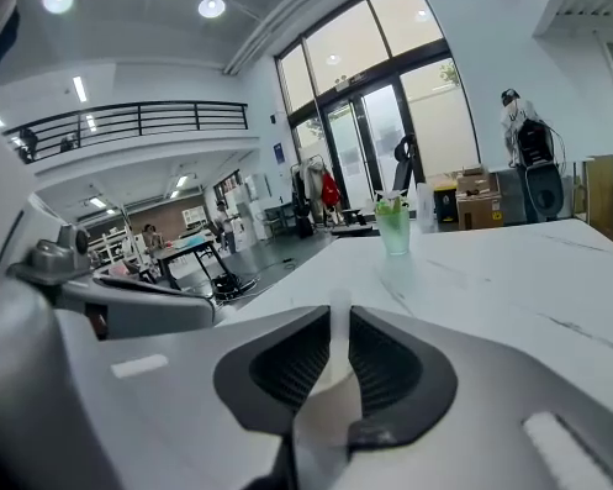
Which is the far one, the point at (x=365, y=161) or the point at (x=422, y=159)?

The point at (x=365, y=161).

Kindly provide the distance between the point at (x=493, y=221) and the point at (x=508, y=170).

0.63 metres.

From where this photo was taken, how far away is the point at (x=280, y=174)?

4.22 metres.

Find the distance between the point at (x=422, y=80) and the camera.

1.74 metres.

